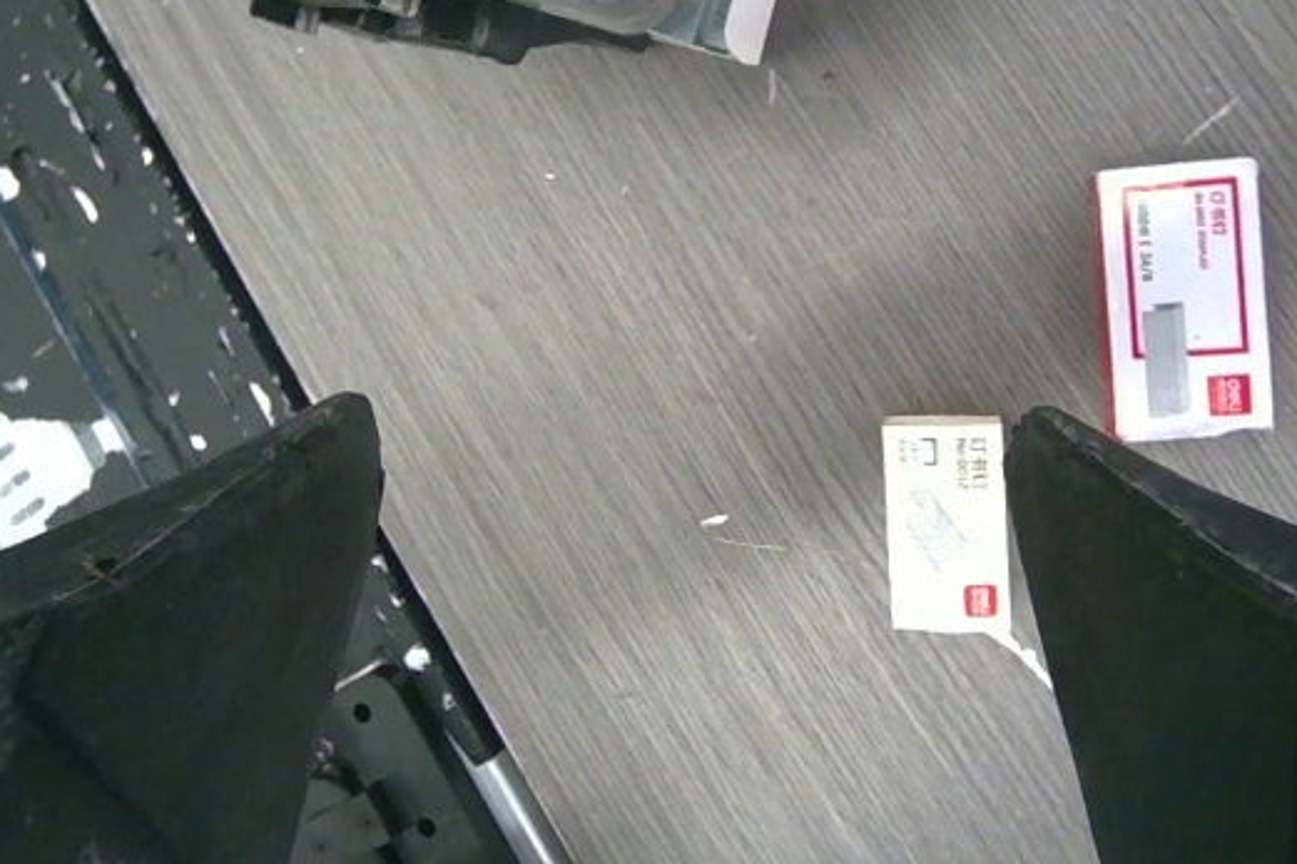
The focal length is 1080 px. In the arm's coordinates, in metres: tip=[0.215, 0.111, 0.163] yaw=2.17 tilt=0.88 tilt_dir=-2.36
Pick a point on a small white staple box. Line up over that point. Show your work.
Small white staple box: pixel (1183, 262)
Where the gripper would land: (817, 355)
Error right in the picture ≈ 0.092 m
Error up in the picture ≈ 0.024 m
Picture right, in the arm's axes = (cos(yaw), sin(yaw)) = (cos(2.17), sin(2.17)) = (-0.564, 0.826)
Picture up, in the arm's axes = (-sin(yaw), cos(yaw)) = (-0.826, -0.564)
Move = error right · picture right + error up · picture up = 0.092 · (-0.564, 0.826) + 0.024 · (-0.826, -0.564) = (-0.072, 0.062) m
Goal = tip + move = (0.215, 0.111) + (-0.072, 0.062) = (0.143, 0.173) m
Distance to move = √((-0.072)² + 0.062²) = 0.095 m
Lined up already (within 0.02 m)? 0.095 ≥ 0.02, so no
